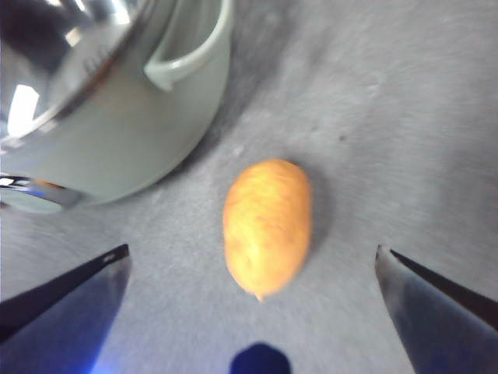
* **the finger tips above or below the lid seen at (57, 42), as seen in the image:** below
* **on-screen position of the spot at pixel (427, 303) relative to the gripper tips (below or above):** below
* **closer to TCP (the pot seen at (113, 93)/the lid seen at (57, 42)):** the pot
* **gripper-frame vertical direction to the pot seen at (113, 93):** up
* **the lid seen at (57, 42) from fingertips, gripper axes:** left: 175 mm, up: 78 mm, forward: 223 mm
